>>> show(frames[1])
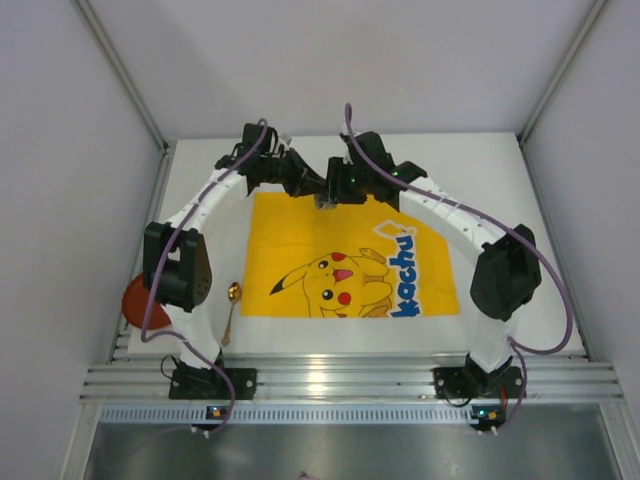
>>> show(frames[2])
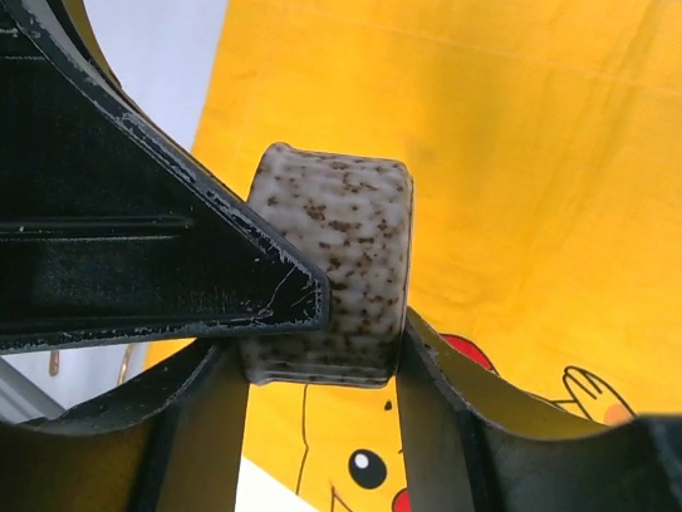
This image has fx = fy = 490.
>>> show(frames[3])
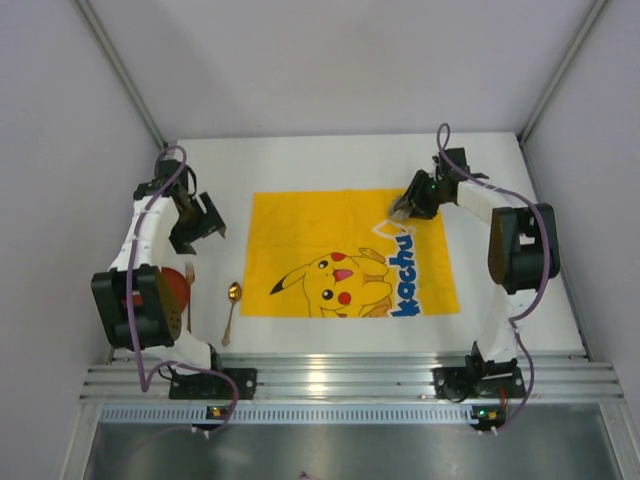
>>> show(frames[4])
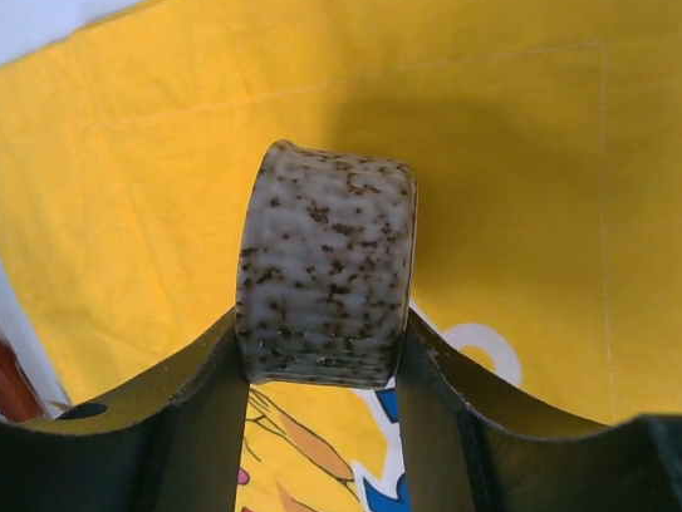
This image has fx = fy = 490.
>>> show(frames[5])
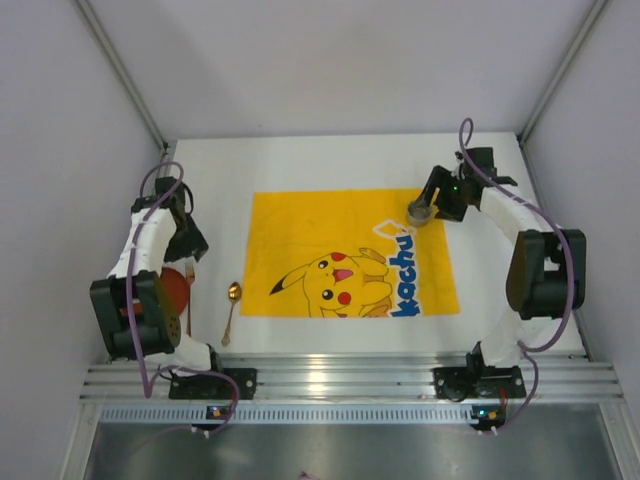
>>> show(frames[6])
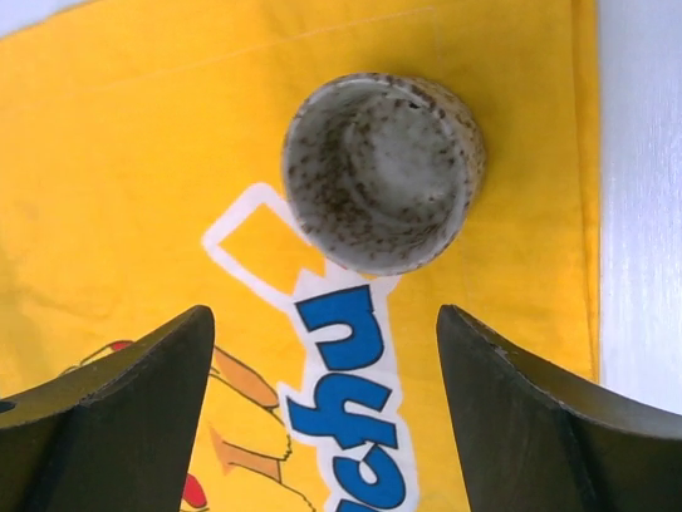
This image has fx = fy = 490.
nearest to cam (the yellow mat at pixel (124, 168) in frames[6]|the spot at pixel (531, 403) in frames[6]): the spot at pixel (531, 403) in frames[6]
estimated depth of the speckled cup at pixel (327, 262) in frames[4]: 0.117 metres
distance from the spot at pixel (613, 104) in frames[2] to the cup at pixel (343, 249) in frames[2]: 0.215 metres
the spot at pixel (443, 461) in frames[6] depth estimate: 0.248 metres
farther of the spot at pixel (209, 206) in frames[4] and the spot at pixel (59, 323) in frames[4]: the spot at pixel (59, 323) in frames[4]
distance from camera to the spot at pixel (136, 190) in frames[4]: 0.255 metres
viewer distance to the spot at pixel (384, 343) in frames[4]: 0.121 metres
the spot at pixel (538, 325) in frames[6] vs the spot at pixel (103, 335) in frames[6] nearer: the spot at pixel (538, 325) in frames[6]
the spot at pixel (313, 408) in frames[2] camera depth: 0.367 metres
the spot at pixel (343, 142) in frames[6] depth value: 0.207 metres
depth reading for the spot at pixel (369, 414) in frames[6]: 0.262 metres
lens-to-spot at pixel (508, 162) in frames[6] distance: 0.183 metres
